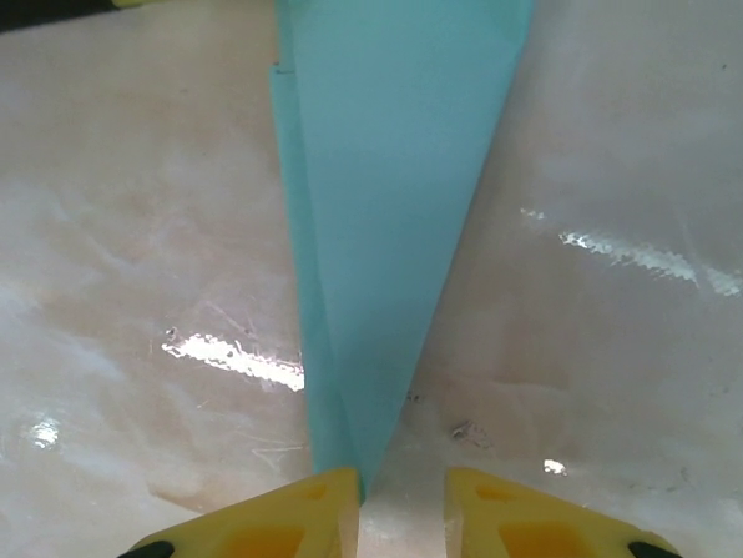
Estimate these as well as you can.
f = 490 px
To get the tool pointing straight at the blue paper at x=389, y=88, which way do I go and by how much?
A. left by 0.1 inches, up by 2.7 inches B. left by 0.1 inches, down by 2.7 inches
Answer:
A
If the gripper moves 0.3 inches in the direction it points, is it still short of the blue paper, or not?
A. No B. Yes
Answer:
B
